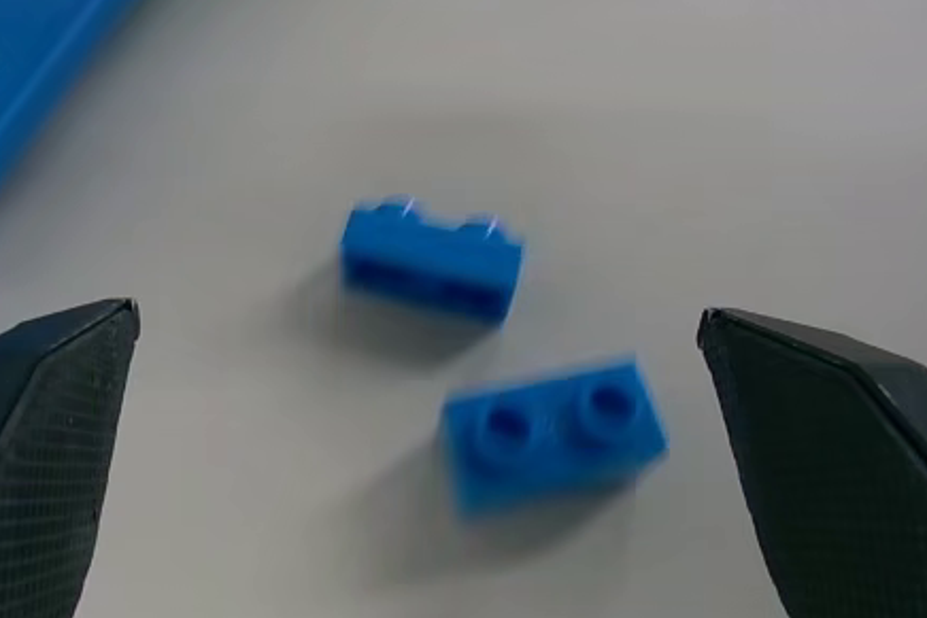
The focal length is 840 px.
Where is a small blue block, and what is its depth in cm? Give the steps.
Pixel: (572, 432)
Edge pixels: (450, 459), (655, 413)
Size in the image = √((655 − 450)² + (459 − 413)²) = 210 px
True size ≈ 3.3 cm
Distance = focal length × true size / size in the image = 840 × 3.3 / 210 = 13.2 cm
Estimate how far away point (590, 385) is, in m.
0.132
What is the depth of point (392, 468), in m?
0.141
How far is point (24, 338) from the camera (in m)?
0.079
